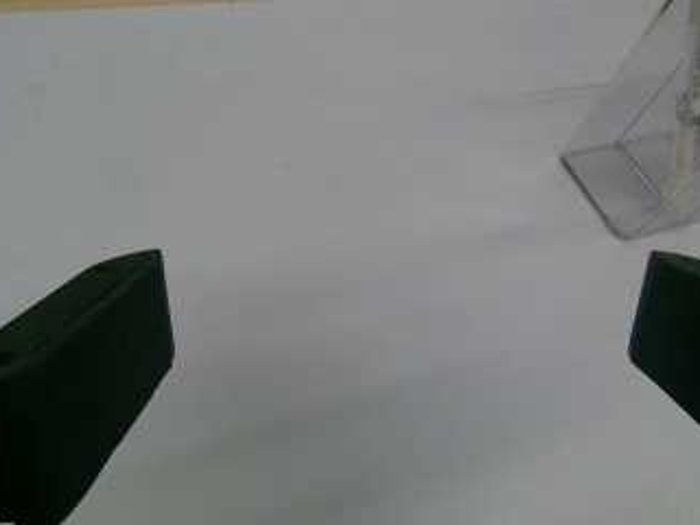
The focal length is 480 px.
### How far does the pen at <696, 92> lie from the point of view of this shot?
176 mm

### How far is pixel <252, 447> located from pixel <615, 82>?
213 mm

### How far is pixel <690, 366> from me, looking through this camera?
78 mm

### If you measured from the camera, would pixel <182, 351> or pixel <565, 318> be closer?
Pixel <182, 351>

